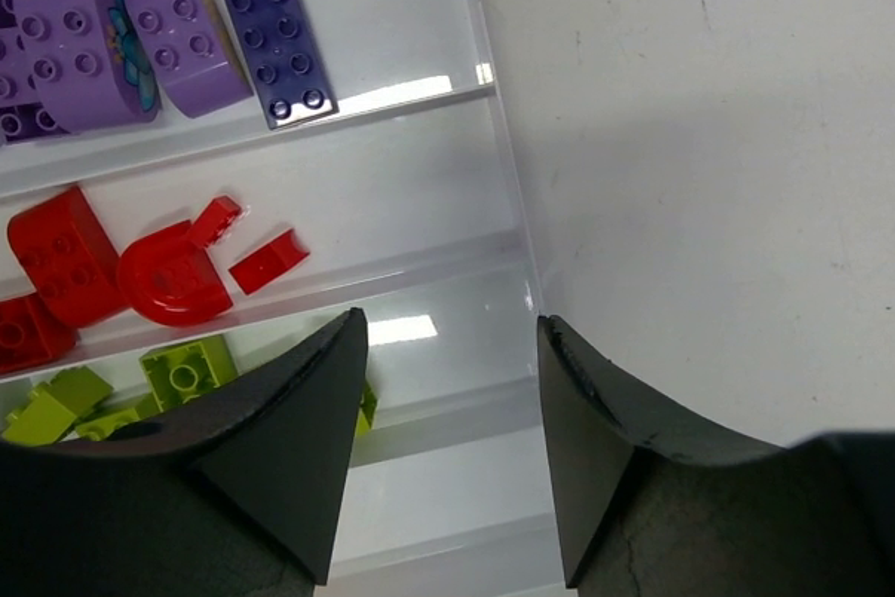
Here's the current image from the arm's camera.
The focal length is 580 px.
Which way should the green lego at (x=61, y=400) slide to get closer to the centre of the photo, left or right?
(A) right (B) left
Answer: A
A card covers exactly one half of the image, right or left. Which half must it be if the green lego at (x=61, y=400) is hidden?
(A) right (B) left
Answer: B
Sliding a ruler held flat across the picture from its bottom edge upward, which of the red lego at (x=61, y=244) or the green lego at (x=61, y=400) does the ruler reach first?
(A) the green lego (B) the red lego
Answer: A
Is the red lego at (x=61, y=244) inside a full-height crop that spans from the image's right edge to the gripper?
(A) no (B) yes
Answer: A
